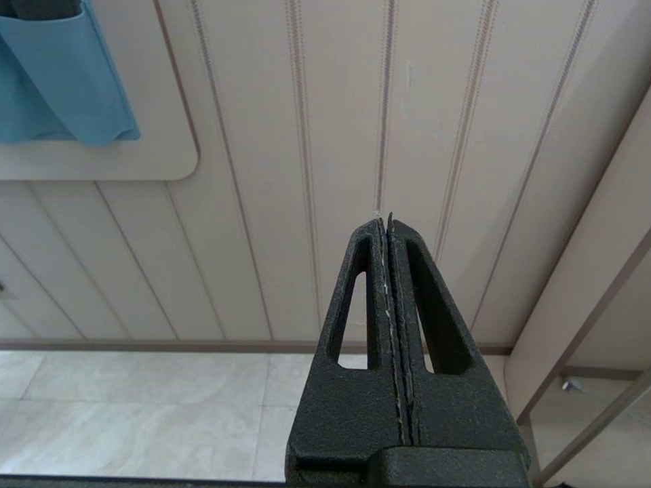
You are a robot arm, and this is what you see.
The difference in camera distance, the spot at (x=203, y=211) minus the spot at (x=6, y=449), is -225 millimeters.
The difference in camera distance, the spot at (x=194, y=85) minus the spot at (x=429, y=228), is -174 millimeters.
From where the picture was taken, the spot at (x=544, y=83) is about 578 millimeters away.
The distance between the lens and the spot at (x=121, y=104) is 610 millimeters.
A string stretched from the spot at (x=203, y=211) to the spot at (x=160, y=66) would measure 267 millimeters.
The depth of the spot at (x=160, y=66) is 577 millimeters.
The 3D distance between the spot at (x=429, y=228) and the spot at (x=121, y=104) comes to 517 millimeters.
